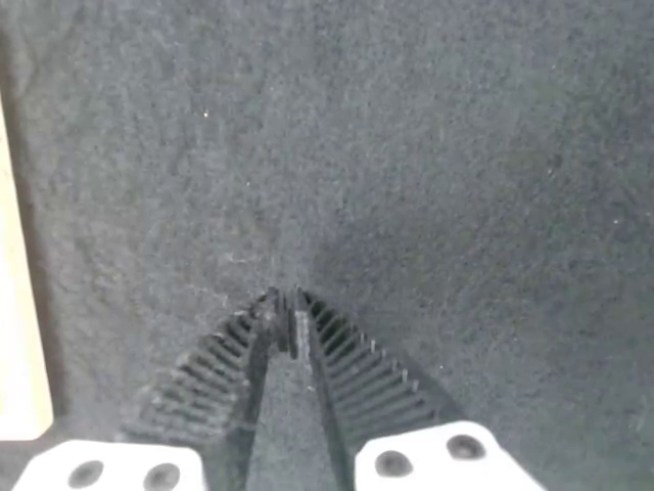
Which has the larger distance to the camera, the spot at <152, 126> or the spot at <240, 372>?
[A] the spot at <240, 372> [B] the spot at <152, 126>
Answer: B
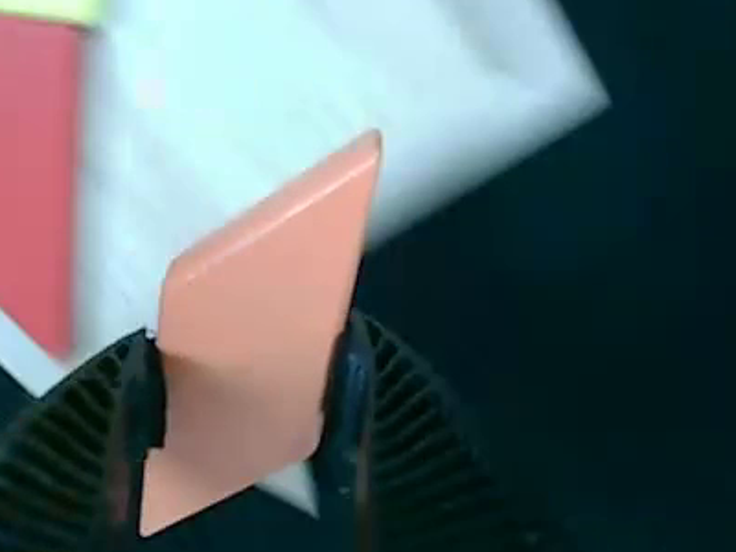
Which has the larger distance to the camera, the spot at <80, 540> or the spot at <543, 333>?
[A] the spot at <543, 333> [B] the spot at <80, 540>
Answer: A
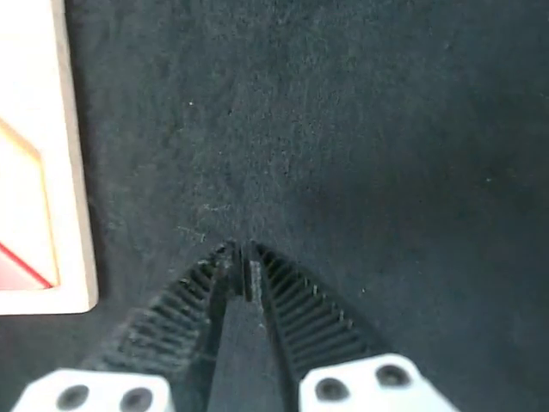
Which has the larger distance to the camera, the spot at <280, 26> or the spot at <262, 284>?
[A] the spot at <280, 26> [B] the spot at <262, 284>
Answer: A
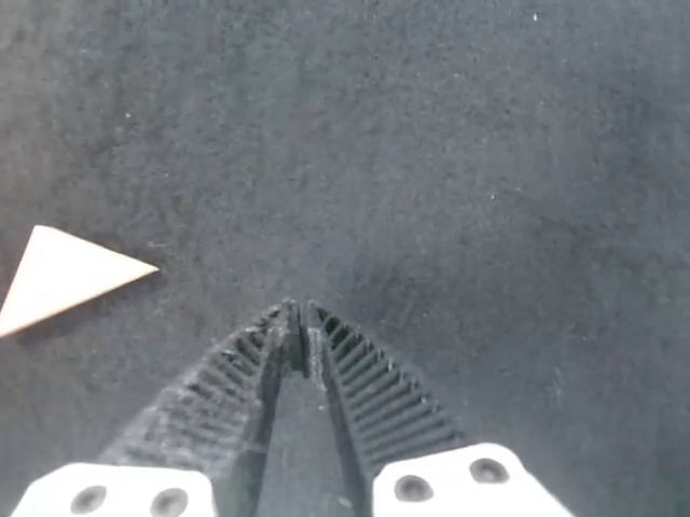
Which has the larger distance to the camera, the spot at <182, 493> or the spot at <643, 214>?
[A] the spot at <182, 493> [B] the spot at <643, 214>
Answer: B
